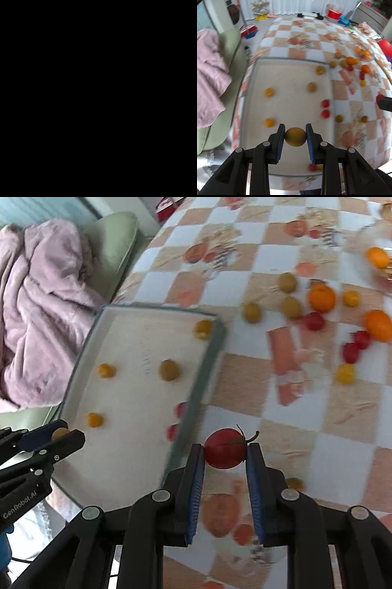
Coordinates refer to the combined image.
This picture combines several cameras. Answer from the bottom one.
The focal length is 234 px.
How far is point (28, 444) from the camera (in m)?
0.159
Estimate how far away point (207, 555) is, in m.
0.221
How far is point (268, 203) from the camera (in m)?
0.342
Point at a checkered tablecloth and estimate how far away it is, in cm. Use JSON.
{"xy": [324, 315], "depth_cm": 25.4}
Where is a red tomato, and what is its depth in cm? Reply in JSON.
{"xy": [224, 453], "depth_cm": 11.3}
